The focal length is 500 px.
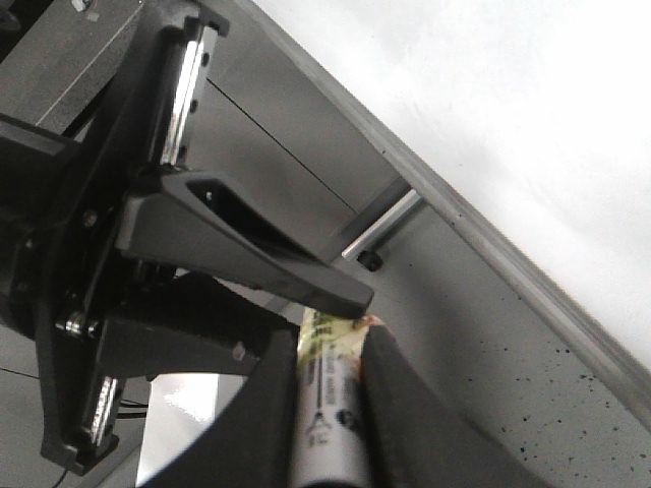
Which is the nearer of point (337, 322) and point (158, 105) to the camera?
point (337, 322)

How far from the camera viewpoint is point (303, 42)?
0.446 m

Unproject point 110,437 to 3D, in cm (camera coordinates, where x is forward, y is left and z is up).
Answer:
(18.4, 8.0, -7.5)

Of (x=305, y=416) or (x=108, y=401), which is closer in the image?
(x=305, y=416)

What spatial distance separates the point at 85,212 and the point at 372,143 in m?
0.240

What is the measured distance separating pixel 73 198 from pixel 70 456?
9.2 cm

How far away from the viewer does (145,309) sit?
0.503ft

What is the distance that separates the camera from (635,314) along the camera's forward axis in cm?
19.3

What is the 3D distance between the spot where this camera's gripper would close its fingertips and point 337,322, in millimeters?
14

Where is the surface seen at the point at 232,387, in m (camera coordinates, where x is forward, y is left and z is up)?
(0.522, 0.102, -0.161)

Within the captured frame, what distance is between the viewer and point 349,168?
1.249 meters

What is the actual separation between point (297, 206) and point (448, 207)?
101.1cm

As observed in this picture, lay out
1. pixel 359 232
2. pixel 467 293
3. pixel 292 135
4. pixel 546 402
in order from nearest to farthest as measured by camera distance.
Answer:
pixel 546 402, pixel 292 135, pixel 467 293, pixel 359 232

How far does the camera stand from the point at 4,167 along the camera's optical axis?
0.140 m

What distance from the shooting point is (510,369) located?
3.504ft

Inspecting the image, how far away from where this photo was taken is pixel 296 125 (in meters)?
1.115

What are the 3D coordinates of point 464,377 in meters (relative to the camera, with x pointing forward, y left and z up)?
(1.121, -0.302, -0.323)

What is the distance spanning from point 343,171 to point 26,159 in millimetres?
1122

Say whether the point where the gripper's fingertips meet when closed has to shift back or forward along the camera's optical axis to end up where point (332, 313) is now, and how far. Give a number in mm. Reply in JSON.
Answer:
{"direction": "forward", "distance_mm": 18}

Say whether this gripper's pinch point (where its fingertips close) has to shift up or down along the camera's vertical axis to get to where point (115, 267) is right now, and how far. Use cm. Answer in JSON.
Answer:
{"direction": "up", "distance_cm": 2.1}

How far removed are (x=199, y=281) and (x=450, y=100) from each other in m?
0.170

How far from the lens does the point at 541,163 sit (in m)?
0.219

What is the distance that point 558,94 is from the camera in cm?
20.0

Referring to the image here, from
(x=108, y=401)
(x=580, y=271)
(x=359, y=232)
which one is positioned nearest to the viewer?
(x=108, y=401)

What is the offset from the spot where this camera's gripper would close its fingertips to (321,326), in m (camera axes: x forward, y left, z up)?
(0.007, 0.003, 0.008)

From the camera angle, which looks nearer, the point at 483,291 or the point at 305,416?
the point at 305,416

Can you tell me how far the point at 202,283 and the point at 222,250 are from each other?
0.034 m
